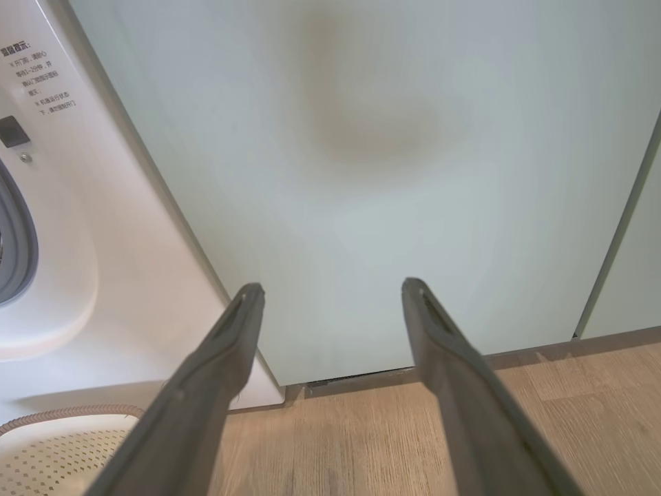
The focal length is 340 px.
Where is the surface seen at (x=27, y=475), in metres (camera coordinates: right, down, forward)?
(-0.453, 0.340, 0.478)

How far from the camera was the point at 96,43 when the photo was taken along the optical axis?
21.7 centimetres

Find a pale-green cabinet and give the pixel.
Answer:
(376, 173)

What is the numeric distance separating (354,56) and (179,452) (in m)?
0.243

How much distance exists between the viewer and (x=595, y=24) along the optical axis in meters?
0.221

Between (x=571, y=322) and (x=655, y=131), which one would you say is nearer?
(x=655, y=131)

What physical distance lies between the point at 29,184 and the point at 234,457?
451 millimetres

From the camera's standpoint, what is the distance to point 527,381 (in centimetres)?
51.6

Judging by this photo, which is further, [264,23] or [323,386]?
[323,386]

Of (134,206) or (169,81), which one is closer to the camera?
(169,81)

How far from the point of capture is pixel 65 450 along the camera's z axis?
49.2cm

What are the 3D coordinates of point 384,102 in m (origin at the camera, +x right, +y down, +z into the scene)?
(0.041, -0.108, 0.250)

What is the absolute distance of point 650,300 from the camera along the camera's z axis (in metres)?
0.409

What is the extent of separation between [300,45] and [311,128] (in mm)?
57

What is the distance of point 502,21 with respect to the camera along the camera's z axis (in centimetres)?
22.0

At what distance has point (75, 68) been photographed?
225 mm

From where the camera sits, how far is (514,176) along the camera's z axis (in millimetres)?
294

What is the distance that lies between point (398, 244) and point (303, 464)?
14.34 inches
